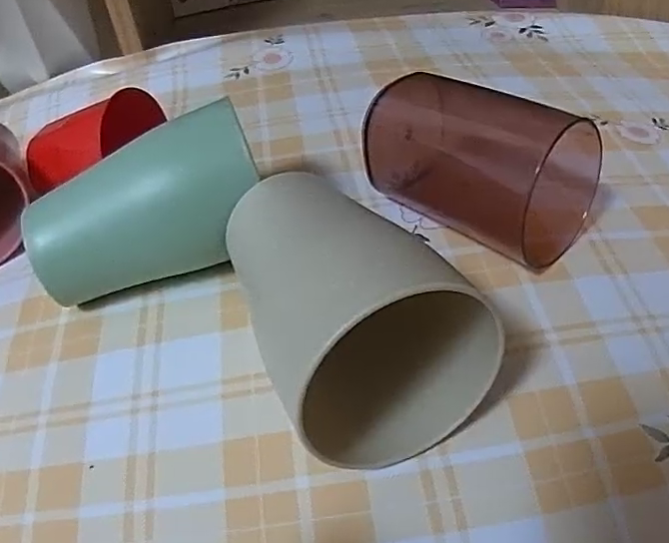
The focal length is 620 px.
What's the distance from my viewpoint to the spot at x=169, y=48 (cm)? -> 49 cm
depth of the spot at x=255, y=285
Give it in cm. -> 21 cm
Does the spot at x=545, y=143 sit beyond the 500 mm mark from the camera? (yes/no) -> no
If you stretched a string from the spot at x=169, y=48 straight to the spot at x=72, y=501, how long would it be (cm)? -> 40 cm
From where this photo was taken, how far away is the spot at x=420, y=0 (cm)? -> 62 cm
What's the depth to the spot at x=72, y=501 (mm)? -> 202 mm
